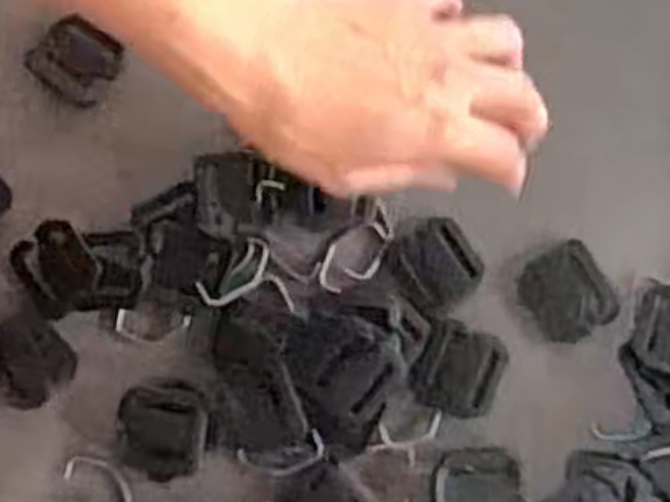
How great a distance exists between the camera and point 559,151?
516 mm

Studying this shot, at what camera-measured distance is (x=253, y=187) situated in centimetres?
50.2

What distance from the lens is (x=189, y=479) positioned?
495 mm

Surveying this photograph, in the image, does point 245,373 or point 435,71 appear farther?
point 245,373

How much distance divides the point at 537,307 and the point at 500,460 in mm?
68

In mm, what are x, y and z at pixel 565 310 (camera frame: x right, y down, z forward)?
(101, 26, 505)

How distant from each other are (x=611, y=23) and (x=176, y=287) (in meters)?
0.235

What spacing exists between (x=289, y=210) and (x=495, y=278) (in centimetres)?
9.6

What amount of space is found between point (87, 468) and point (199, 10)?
0.240 m

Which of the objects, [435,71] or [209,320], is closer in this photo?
[435,71]

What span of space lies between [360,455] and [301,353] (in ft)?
0.165

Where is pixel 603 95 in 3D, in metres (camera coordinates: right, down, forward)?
(0.123, -0.071, 0.522)

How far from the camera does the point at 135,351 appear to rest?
50.3cm

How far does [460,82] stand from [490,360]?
0.486ft

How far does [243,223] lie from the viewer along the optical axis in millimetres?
505

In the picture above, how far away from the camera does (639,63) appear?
0.523 m

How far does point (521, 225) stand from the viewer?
51.0 cm

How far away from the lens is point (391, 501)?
1.626 feet

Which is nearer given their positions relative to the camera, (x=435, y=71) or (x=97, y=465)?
(x=435, y=71)

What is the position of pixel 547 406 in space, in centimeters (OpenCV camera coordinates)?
(9.1, 6.7, 49.8)

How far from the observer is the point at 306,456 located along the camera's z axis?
496 millimetres
